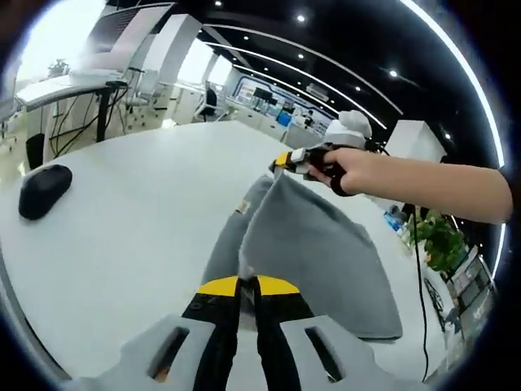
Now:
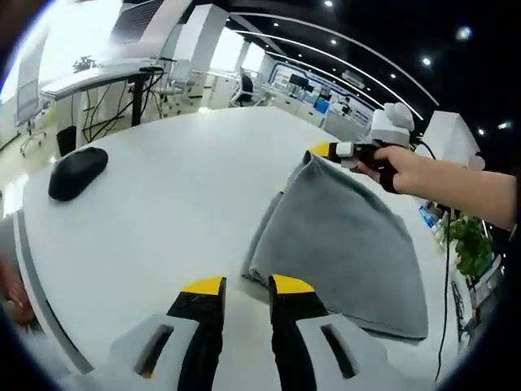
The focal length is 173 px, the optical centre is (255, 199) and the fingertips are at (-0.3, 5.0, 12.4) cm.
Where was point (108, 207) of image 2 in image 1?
[75, 225]
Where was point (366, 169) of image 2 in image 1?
[318, 173]
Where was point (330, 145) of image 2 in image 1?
[288, 155]
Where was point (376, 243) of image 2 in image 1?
[336, 252]
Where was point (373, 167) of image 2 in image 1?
[324, 171]
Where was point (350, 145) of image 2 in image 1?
[302, 150]
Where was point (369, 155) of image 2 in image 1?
[320, 158]
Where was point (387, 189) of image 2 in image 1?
[338, 192]
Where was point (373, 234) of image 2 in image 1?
[332, 243]
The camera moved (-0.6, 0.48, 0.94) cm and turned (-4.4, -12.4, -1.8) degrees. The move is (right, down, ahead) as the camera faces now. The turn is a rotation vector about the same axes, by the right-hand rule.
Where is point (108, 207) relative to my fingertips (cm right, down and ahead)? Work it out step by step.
Same point in image 1: (75, 225)
Lens distortion: too large to triangulate
Depth ≈ 13.4 cm
Right of the camera ≈ -15.5 cm
Down from the camera ≈ 0.9 cm
Offset = (right, down, depth) - fingertips = (-15.5, 0.9, 13.4) - (-0.3, 5.0, 12.4) = (-15.2, -4.1, 1.0) cm
Between the fingers? no
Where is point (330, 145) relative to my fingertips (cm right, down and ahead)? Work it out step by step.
Same point in image 1: (288, 155)
Lens distortion: small
Corrected for the turn = (288, 155) rotated by (4.4, 12.4, 1.8) degrees = (332, 139)
Parallax in y = 139 - 145 = -6 px, too small to triangulate
Depth ≈ 28.3 cm
Right of the camera ≈ 13.9 cm
Down from the camera ≈ -9.8 cm
Offset = (right, down, depth) - fingertips = (13.9, -9.8, 28.3) - (-0.3, 5.0, 12.4) = (14.2, -14.8, 15.9) cm
Between the fingers? no
